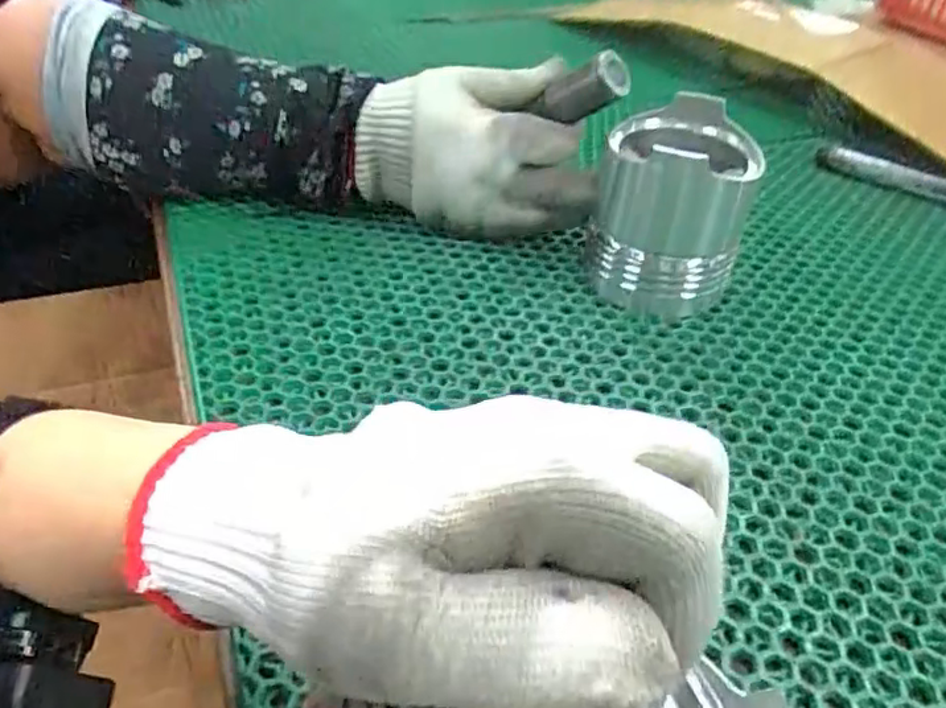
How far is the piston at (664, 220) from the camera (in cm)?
41.2
